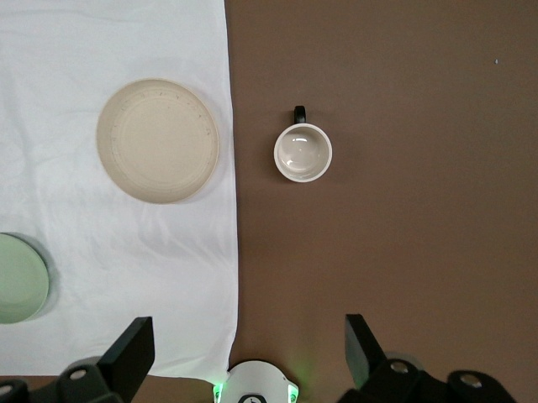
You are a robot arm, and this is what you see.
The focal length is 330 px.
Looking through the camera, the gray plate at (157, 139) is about 61.0 centimeters away.
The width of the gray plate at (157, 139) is 23.0 centimeters.
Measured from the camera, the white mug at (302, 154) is 60.4 centimeters away.
